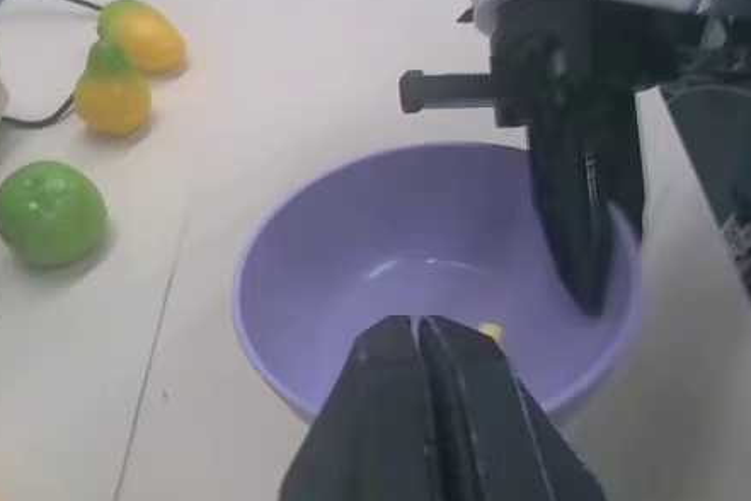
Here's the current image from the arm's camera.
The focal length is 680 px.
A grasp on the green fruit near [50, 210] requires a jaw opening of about 0.068 m.
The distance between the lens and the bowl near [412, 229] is 0.263 m.
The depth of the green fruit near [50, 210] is 0.422 m.
